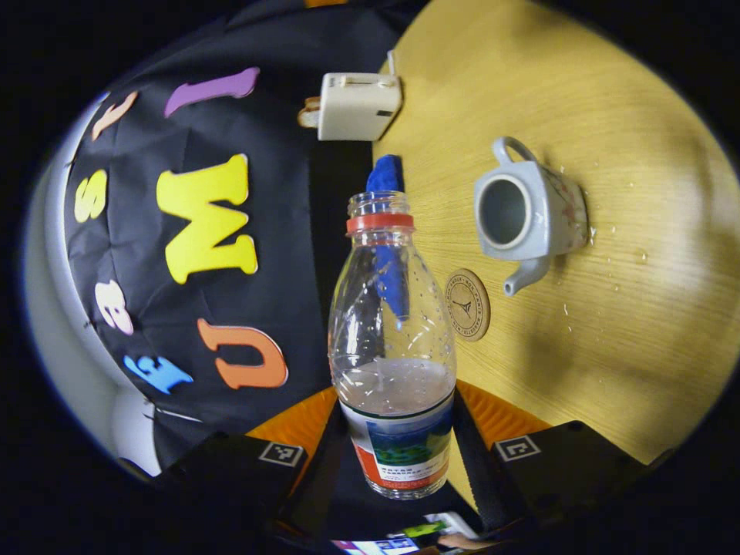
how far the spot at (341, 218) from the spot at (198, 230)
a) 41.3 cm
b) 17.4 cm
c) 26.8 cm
a) 41.3 cm

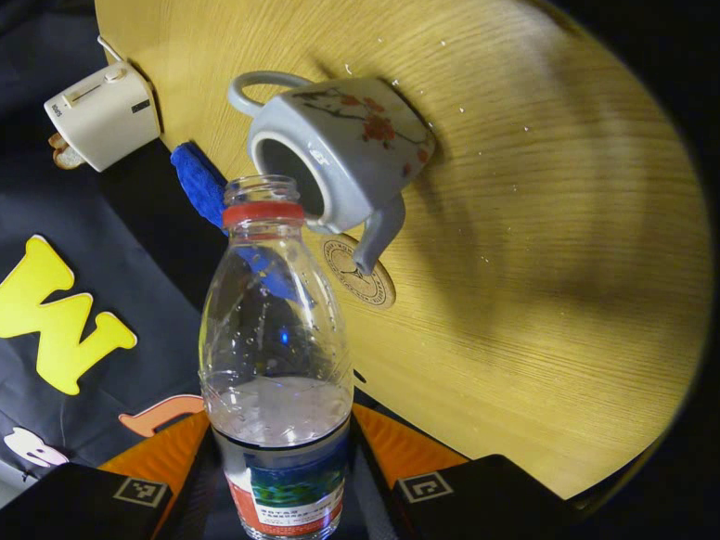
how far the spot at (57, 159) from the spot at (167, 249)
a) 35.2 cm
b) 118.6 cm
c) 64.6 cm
a) 35.2 cm

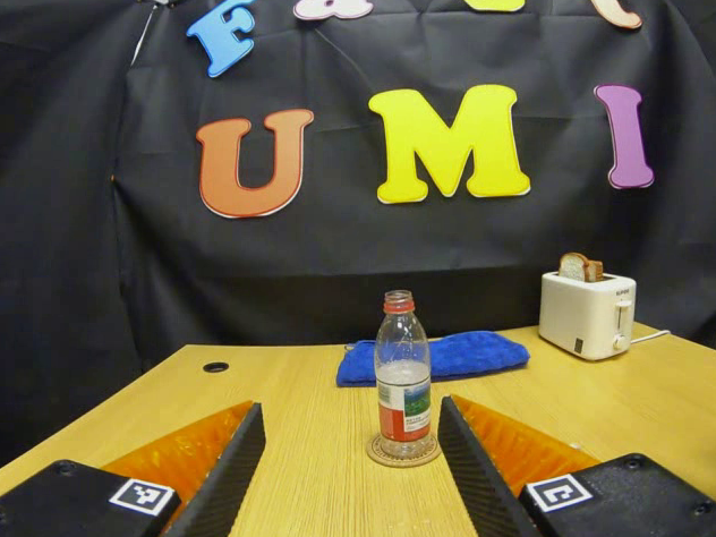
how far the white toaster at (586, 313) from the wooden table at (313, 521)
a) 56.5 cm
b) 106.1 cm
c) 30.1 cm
a) 56.5 cm

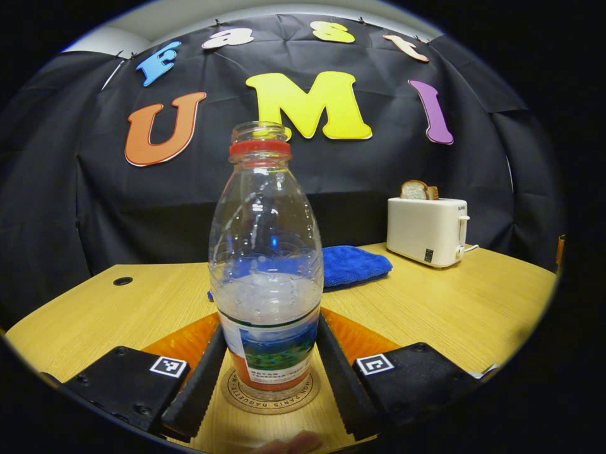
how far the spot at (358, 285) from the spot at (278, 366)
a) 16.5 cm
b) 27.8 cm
b) 27.8 cm

